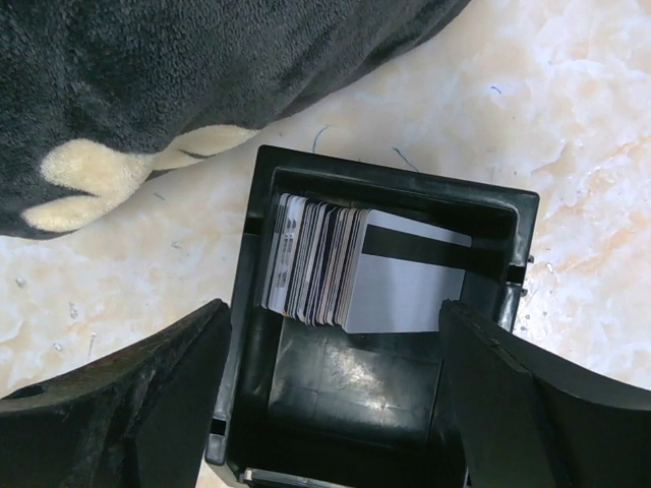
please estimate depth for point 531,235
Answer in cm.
18.1 cm
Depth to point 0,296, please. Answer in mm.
286 mm
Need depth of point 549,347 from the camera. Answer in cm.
25.3 cm
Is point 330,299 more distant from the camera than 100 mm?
yes
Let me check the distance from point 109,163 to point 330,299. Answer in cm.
10.1 cm
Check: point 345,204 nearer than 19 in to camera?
yes
